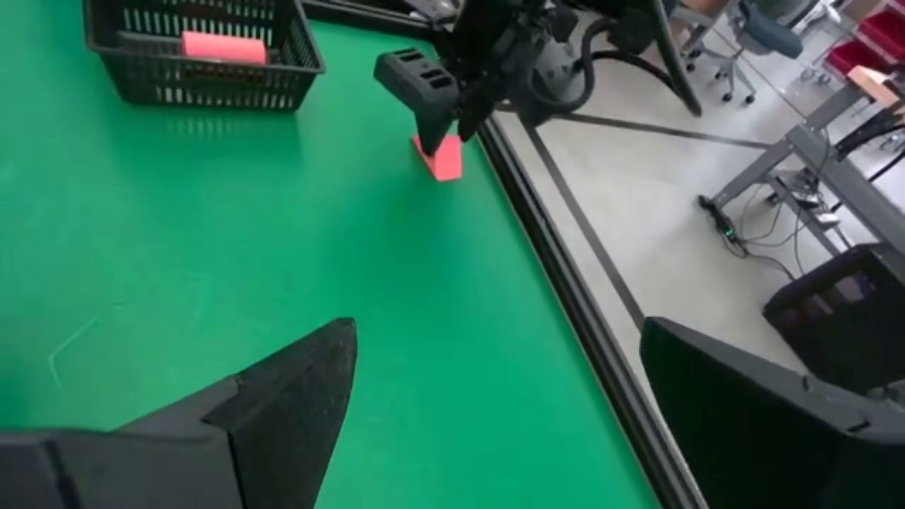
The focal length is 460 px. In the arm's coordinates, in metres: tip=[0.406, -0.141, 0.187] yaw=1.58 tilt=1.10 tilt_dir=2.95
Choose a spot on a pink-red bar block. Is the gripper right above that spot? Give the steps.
Pink-red bar block: at (228, 48)
Where the gripper would land: (348, 507)
Offset right in the image ≈ -0.151 m
Offset up in the image ≈ 0.299 m
Image right, in the arm's axes = (cos(yaw), sin(yaw)) = (cos(1.58), sin(1.58)) = (-0.009, 1.000)
Image up, in the arm's axes = (-sin(yaw), cos(yaw)) = (-1.000, -0.009)
Move = offset right × image right + offset up × image up = -0.151 × (-0.009, 1.000) + 0.299 × (-1.000, -0.009) = (-0.298, -0.154) m
Goal = tip + move = (0.406, -0.141) + (-0.298, -0.154) = (0.108, -0.295) m
Length of the move = √((-0.298)² + (-0.154)²) = 0.335 m
Lined up (within 0.02 m)? 0.335 ≥ 0.02, so no
